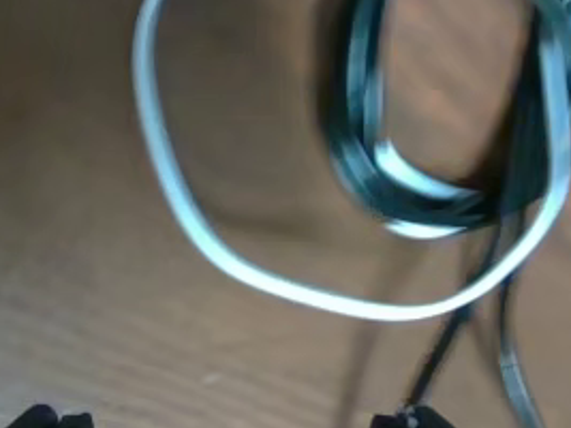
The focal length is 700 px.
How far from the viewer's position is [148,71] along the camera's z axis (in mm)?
162

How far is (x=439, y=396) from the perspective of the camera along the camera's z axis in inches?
8.94

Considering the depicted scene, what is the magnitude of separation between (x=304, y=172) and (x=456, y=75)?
0.207 ft

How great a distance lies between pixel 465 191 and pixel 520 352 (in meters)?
0.067

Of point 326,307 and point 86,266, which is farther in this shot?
point 326,307

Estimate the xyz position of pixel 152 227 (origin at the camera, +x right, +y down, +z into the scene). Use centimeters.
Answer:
(-3.2, 0.3, 16.6)

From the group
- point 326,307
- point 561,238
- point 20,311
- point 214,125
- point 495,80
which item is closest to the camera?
point 20,311

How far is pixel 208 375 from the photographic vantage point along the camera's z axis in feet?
0.588

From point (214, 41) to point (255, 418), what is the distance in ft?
0.328

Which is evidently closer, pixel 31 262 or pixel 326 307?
pixel 31 262

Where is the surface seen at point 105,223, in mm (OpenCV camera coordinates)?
(-42, 2, 160)

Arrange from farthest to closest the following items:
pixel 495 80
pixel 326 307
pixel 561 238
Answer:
pixel 561 238 → pixel 495 80 → pixel 326 307

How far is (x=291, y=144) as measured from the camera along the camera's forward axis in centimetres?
18.6

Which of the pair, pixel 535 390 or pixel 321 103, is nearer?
pixel 321 103

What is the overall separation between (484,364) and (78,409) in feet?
0.453

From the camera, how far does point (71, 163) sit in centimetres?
15.4

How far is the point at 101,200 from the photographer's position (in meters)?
0.159

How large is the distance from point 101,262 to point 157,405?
0.040 meters

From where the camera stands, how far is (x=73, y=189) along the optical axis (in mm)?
155

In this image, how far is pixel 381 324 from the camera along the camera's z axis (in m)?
0.210

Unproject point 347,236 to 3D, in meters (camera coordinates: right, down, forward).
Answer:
(0.017, 0.006, 0.200)

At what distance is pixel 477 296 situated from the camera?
0.223 metres
